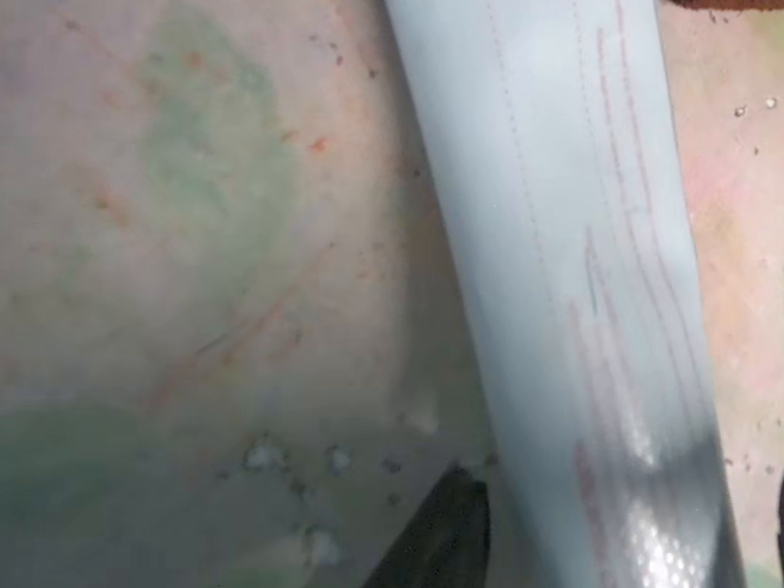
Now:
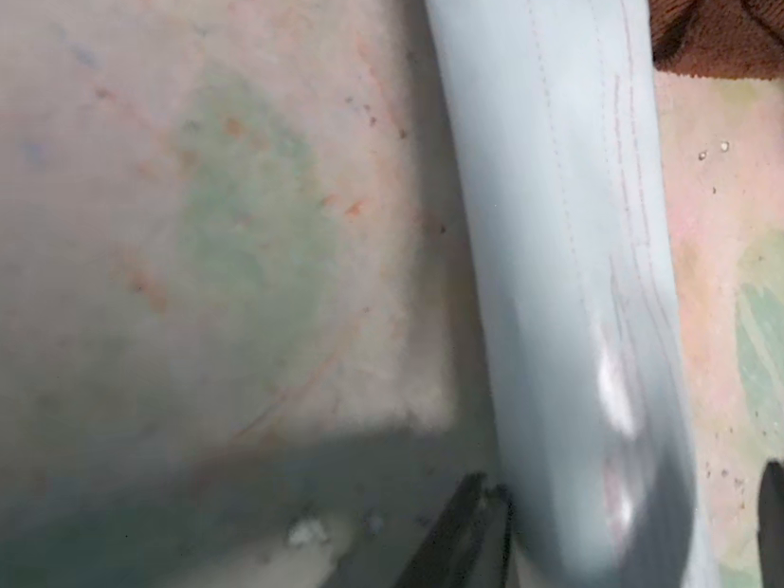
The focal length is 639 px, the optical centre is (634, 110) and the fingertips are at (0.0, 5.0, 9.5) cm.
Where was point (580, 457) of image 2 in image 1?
[544, 420]
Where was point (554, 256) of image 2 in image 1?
[509, 224]
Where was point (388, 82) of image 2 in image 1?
[356, 21]
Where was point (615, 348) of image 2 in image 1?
[587, 323]
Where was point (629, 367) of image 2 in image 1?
[607, 344]
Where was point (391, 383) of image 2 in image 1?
[357, 321]
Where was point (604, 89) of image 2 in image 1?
[582, 45]
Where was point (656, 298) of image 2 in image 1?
[660, 269]
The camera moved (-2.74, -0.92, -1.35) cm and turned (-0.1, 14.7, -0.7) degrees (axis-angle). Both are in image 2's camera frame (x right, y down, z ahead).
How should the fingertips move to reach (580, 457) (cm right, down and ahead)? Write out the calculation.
In image 1: (544, 420)
Lens distortion: small
Without the rotation = (544, 420) rotated by (0.1, -14.7, 0.7) degrees = (362, 439)
Parallax in x = 362 - 580 = -218 px
Pixels from centre = 362 - 634 = -272 px
Depth = (focal length * move right - pixels from centre * move ahead) / parallax = (639 * (-2.74) - (-272) * (-1.35)) / (-218) = (-1750.86 - 367.2) / (-218) = -2118.06 / (-218) = 9.7 cm
Right of the camera ≈ -0.8 cm
Down from the camera ≈ 4.9 cm
From the fingertips = (right, down, depth) - fingertips = (-0.8, 4.9, 9.7) - (0.0, 5.0, 9.5) = (-0.8, -0.1, 0.2) cm
Between the fingers? yes
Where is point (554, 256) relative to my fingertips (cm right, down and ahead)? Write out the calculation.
In image 1: (509, 224)
Lens distortion: small
Without the rotation = (509, 224) rotated by (0.1, -14.7, 0.7) degrees = (324, 230)
Parallax in x = 324 - 554 = -230 px
Pixels from centre = 324 - 634 = -310 px
Depth = (focal length * move right - pixels from centre * move ahead) / parallax = (639 * (-2.74) - (-310) * (-1.35)) / (-230) = (-1750.86 - 418.5) / (-230) = -2169.36 / (-230) = 9.4 cm
Right of the camera ≈ -1.2 cm
Down from the camera ≈ 2.0 cm
From the fingertips = (right, down, depth) - fingertips = (-1.2, 2.0, 9.4) - (0.0, 5.0, 9.5) = (-1.2, -3.0, -0.1) cm
Between the fingers? no
